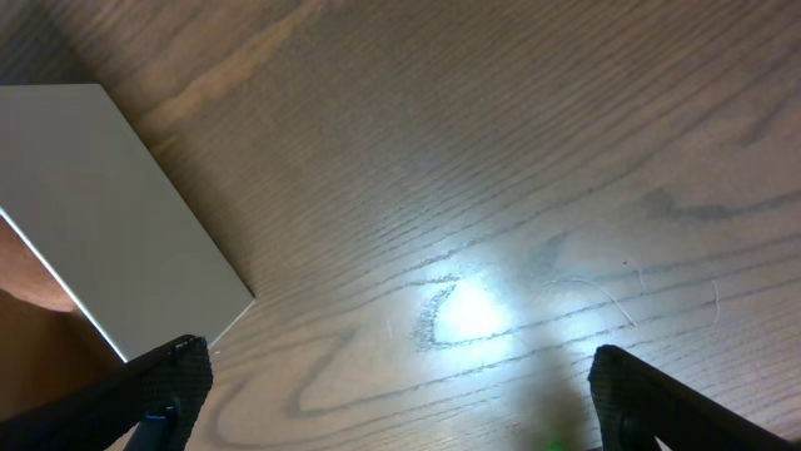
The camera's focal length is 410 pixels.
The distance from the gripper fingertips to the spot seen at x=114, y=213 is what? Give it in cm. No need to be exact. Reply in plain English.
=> 22 cm, roughly.
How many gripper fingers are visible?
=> Two gripper fingers are visible.
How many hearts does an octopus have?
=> An octopus has three hearts.
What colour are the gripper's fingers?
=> The gripper's fingers are black.
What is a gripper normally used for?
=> A gripper is normally used for grasping and holding objects.
